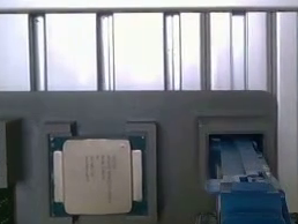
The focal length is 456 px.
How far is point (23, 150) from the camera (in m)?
0.257
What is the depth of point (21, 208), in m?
0.262
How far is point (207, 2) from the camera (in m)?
0.273
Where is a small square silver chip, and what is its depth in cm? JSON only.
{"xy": [97, 176], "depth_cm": 25.1}
